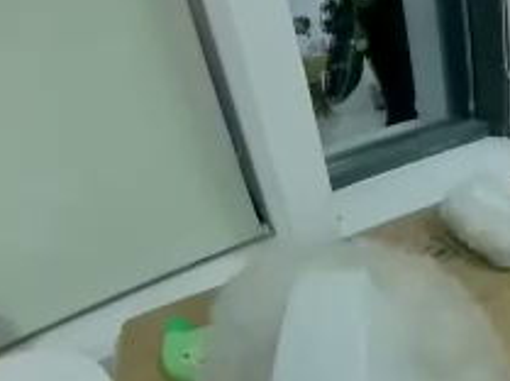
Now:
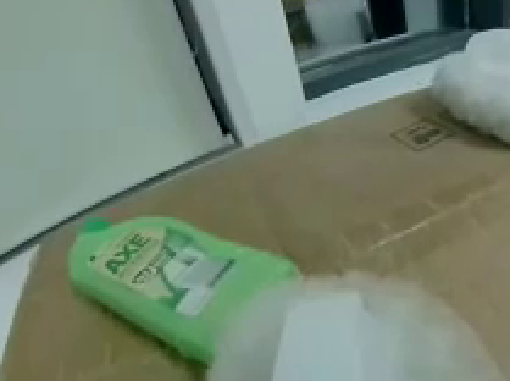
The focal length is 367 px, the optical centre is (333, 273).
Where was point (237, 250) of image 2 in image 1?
hidden
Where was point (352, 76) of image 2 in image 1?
[372, 169]
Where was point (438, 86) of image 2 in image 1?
[444, 211]
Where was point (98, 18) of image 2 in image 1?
[157, 123]
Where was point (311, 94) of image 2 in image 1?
[336, 185]
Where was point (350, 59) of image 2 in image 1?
[370, 151]
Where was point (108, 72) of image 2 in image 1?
[163, 169]
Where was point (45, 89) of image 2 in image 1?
[107, 180]
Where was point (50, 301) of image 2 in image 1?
out of view
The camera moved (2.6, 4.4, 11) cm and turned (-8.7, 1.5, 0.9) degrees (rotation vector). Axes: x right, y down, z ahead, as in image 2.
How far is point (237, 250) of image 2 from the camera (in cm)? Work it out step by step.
Same point in image 1: hidden, so can't triangulate
Depth ≈ 24.3 cm
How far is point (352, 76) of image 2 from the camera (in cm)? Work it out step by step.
Same point in image 1: (372, 169)
Lens distortion: too large to triangulate
Depth ≈ 86.0 cm
